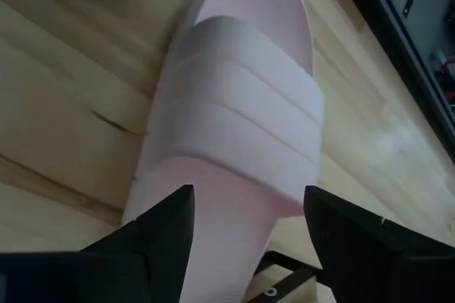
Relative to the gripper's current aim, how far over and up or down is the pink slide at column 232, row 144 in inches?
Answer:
0.3 left, then 0.8 up
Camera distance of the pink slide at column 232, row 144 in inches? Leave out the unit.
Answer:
4.6
